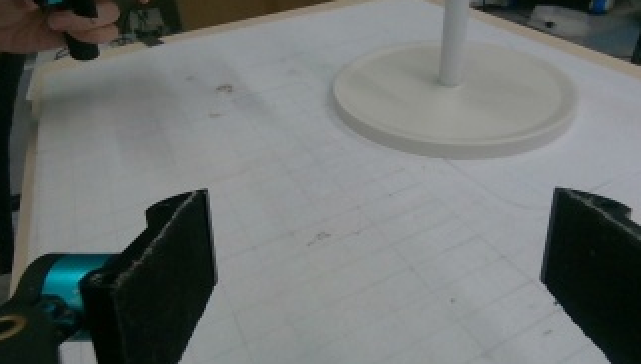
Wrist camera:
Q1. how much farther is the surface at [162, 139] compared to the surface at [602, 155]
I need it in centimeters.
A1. 6.8

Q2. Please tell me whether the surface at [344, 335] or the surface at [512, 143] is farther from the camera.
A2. surface at [512, 143]

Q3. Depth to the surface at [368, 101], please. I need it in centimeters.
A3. 36.1

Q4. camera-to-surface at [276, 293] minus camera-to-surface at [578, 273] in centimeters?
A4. 13.4

